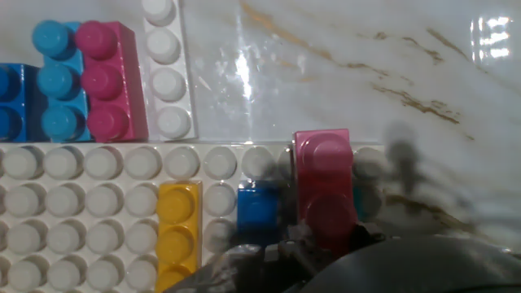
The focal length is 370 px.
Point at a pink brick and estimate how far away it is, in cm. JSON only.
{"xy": [106, 40], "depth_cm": 27.8}
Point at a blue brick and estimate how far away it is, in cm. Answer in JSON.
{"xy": [63, 117], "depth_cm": 28.0}
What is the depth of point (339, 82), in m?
0.339
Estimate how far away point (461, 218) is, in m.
0.352
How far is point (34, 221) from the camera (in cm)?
31.2
